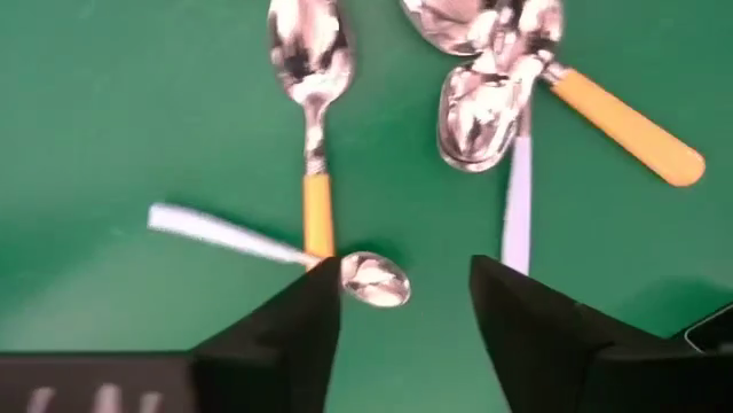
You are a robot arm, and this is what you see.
Can I get the width of the orange handle near column 670, row 158?
=> 1.7 centimetres
How far back from the lens is the orange handle near column 670, row 158?
=> 19.0 centimetres
Please compute the straight-line distance between the spoon near column 375, row 281 and the orange handle near column 670, row 158.
=> 16.8 centimetres
